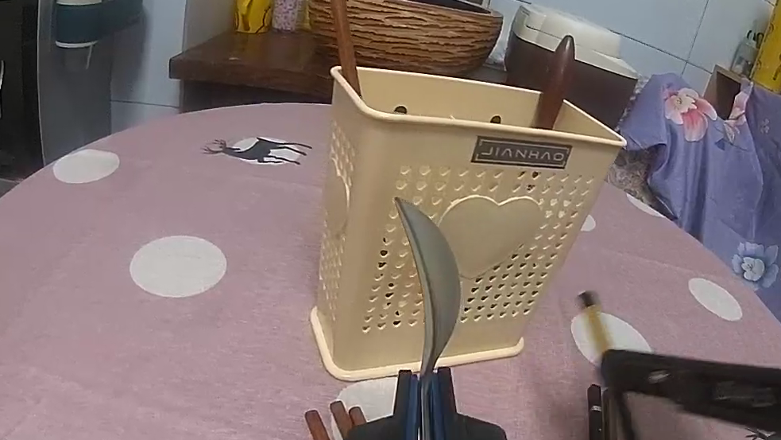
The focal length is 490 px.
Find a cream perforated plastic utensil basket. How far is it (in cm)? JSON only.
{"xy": [509, 193], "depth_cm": 22.2}
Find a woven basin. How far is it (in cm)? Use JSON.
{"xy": [399, 28], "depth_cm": 73.8}
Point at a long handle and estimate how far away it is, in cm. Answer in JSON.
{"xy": [562, 60], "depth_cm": 25.9}
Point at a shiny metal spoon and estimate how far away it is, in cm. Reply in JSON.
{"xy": [434, 261], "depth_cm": 12.7}
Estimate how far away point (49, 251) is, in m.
0.279
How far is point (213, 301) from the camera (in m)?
0.286
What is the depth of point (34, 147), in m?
0.590
